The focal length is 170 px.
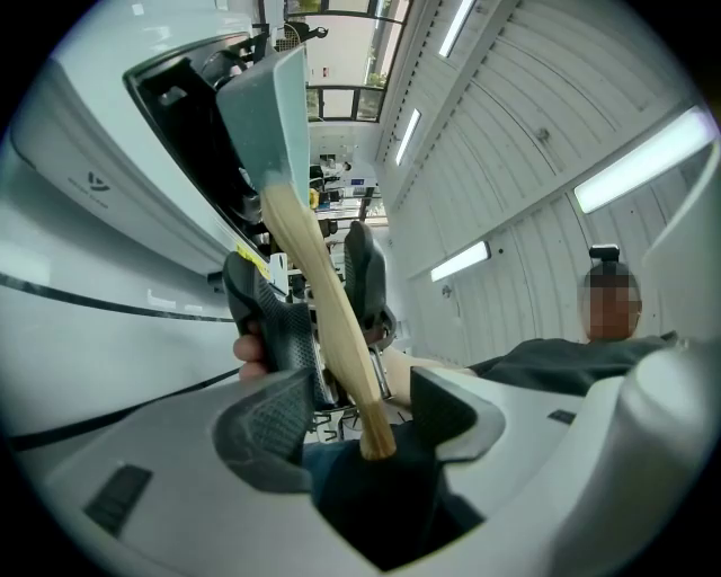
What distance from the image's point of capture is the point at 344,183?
13.584ft

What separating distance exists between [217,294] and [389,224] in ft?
14.388

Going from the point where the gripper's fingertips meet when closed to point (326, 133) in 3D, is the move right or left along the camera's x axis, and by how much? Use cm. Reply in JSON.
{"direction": "left", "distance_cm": 81.2}

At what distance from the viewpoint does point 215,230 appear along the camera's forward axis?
95mm

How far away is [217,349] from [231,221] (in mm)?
167

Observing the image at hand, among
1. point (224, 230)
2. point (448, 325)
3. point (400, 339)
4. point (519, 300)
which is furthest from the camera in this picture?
point (400, 339)

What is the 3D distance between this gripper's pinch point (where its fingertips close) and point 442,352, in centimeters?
356.4

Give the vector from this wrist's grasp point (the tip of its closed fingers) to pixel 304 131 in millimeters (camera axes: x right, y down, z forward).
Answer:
(-92, -286, 85)

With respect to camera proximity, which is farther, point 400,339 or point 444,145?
point 400,339

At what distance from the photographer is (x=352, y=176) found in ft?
13.389

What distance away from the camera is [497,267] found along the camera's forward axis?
1.763 meters

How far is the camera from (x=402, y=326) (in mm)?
3988

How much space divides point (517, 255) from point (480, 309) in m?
0.925

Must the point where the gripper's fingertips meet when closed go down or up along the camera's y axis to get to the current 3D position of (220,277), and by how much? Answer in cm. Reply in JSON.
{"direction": "up", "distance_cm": 6.2}

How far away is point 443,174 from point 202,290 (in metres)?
3.275

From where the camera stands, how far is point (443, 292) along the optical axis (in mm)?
2361

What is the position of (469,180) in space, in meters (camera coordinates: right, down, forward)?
(1.497, -1.464, 1.904)

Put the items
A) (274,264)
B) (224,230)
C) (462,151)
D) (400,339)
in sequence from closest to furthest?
(224,230), (274,264), (462,151), (400,339)

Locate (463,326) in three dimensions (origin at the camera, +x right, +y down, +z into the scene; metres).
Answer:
(1.645, 0.643, 2.459)

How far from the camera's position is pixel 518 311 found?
1519 mm

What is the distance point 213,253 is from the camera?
0.107 meters

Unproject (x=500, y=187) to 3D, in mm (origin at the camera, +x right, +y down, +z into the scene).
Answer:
(1612, -1142, 1472)

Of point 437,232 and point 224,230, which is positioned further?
point 437,232

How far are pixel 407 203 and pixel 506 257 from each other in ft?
8.801

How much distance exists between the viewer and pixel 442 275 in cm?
238.1

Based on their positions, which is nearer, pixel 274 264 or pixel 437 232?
pixel 274 264

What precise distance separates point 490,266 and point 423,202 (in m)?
1.927
